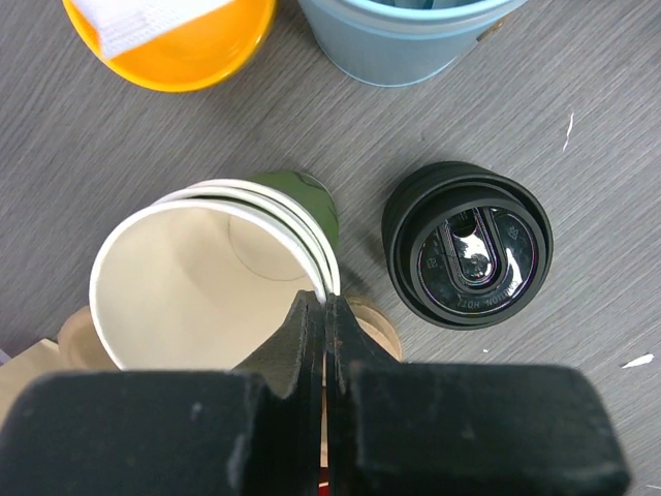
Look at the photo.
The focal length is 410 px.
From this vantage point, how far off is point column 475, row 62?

~9.7 in

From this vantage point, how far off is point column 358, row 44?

~6.0 in

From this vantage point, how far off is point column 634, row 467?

~12.4 in

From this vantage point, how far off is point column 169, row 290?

~6.7 in

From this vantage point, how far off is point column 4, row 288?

~12.6 in

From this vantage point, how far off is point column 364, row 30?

~5.0 in

